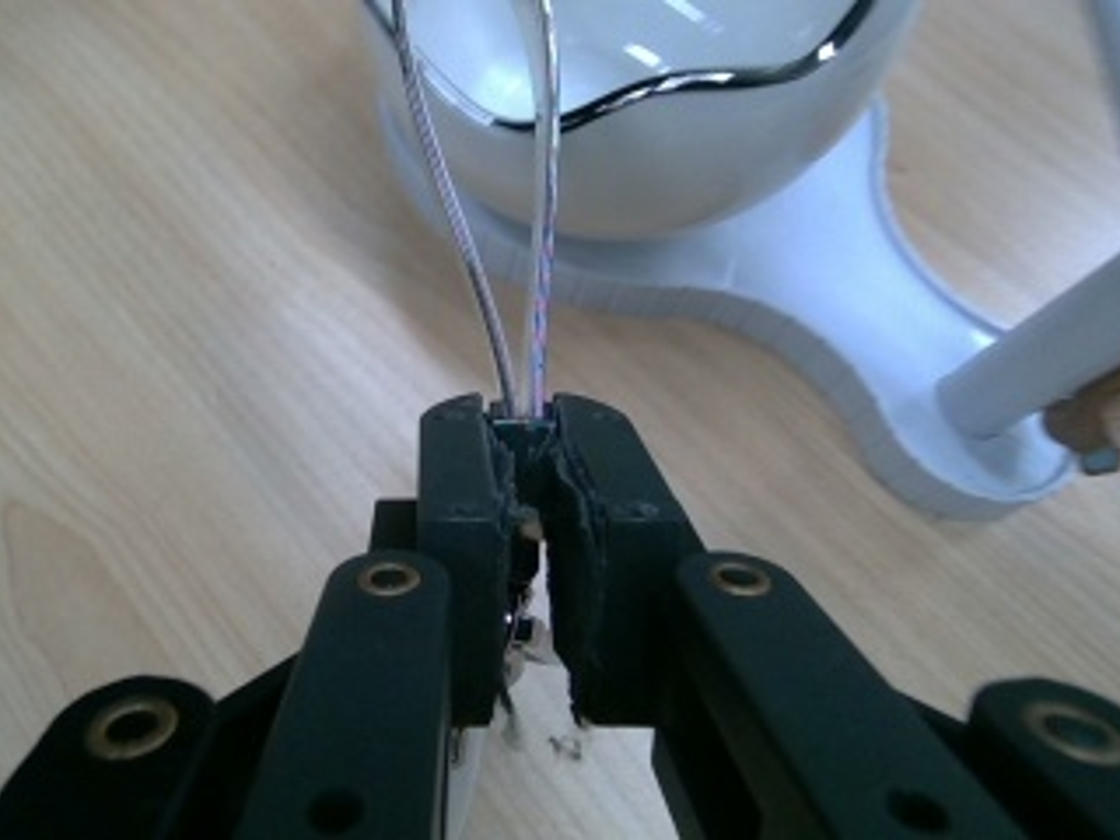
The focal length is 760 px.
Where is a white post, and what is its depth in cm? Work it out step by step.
Location: (1114, 316)
Endpoints: (1062, 294), (1112, 370)
Size in the image = sqrt((1112 - 1062)**2 + (370 - 294)**2) = 91 px
Actual size ~ 2.0 cm
Distance = focal length * actual size / size in the image = 760 * 2.0 / 91 = 16.7 cm
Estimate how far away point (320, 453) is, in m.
0.20
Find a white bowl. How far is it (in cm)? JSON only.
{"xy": [719, 89], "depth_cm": 14.5}
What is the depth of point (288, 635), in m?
0.18
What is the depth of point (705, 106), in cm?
14.7
